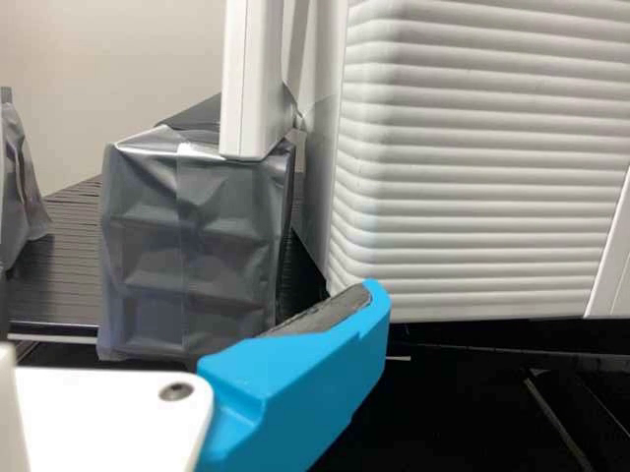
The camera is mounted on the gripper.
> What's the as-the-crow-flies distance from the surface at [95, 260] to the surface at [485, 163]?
31.1 cm.
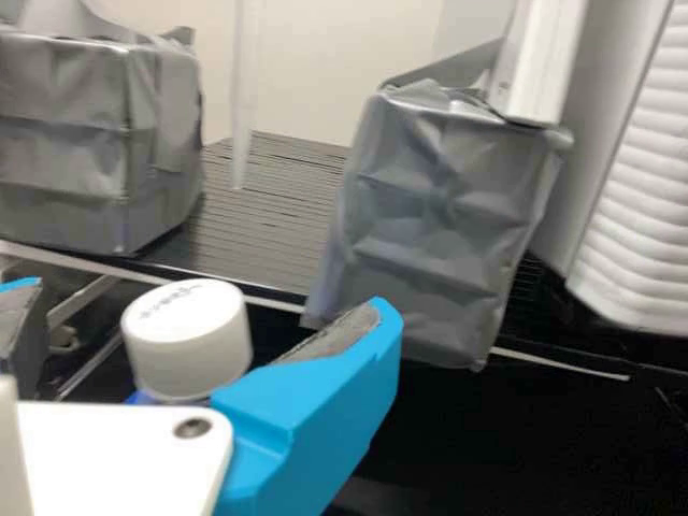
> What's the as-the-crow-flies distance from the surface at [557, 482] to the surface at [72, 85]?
42.8 cm.
